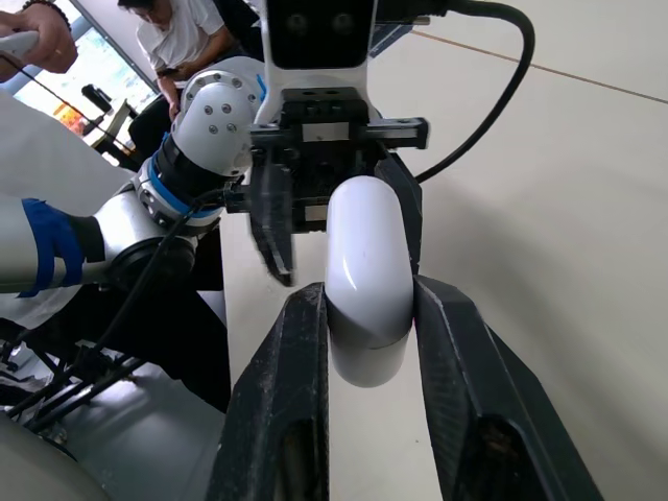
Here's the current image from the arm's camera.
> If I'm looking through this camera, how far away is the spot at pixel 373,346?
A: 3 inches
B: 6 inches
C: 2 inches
A
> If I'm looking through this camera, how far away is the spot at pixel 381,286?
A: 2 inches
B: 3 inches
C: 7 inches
B
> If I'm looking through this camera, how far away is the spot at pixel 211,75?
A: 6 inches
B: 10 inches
B
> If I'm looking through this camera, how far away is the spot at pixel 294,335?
3 inches
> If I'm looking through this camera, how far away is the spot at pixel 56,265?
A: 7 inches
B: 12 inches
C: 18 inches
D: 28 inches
B
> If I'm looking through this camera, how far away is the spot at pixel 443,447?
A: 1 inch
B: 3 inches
B
